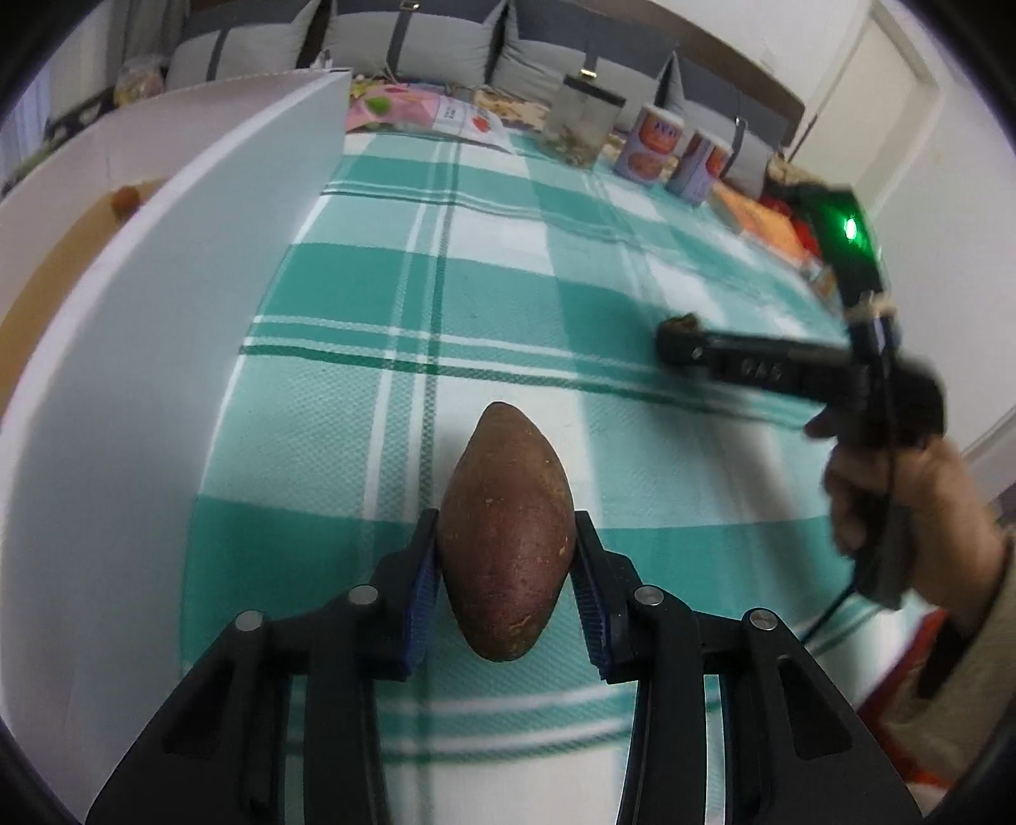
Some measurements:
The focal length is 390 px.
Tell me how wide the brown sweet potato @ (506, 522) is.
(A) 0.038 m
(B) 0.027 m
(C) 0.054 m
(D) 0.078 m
A
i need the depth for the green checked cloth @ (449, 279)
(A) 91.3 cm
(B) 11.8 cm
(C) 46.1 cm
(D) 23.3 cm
D
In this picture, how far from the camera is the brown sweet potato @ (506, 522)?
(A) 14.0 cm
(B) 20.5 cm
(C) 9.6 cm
C
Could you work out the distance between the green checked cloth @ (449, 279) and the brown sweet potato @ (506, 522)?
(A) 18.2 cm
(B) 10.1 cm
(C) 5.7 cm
A
